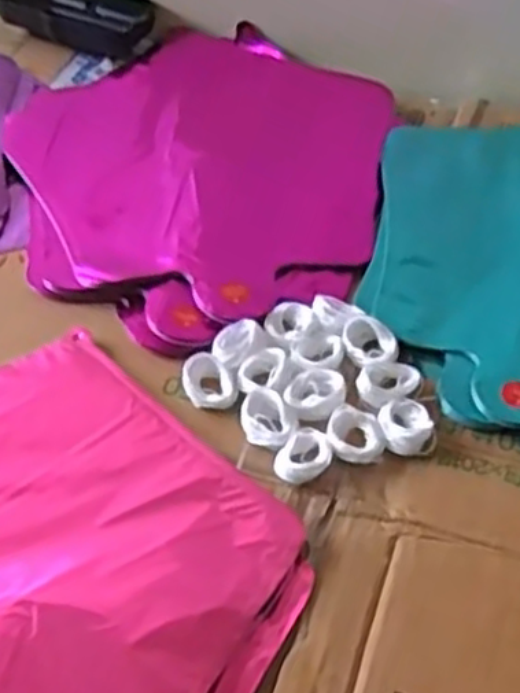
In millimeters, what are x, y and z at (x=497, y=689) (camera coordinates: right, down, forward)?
(94, 135, 345)

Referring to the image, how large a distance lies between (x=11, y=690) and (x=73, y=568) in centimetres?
5.7

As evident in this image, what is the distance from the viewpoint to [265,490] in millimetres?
399

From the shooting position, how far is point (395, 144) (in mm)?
574

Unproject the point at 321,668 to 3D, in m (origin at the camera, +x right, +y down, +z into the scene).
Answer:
(0.025, 0.129, 0.349)

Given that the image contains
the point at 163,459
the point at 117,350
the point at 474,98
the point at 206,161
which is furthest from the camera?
the point at 474,98

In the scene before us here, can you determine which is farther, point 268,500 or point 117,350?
point 117,350

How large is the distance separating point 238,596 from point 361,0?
0.52m

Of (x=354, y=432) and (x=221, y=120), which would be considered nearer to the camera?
(x=354, y=432)

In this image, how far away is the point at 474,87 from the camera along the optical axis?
2.093 ft

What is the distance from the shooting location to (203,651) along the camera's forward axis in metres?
0.34

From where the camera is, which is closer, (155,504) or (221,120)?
(155,504)

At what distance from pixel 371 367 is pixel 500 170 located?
18.1 centimetres

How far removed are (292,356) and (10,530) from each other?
16.1 centimetres

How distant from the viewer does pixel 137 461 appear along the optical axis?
0.40 m

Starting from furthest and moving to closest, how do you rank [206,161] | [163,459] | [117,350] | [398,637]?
[206,161] → [117,350] → [163,459] → [398,637]

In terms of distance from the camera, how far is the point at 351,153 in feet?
1.86

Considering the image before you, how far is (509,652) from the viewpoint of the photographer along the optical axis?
355mm

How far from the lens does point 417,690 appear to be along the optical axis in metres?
0.34

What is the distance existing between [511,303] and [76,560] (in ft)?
0.84

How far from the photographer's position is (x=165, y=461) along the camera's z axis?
40.2 centimetres

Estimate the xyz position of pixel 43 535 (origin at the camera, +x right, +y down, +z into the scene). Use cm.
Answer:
(-9.4, 8.2, 37.7)

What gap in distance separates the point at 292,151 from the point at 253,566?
11.31 inches
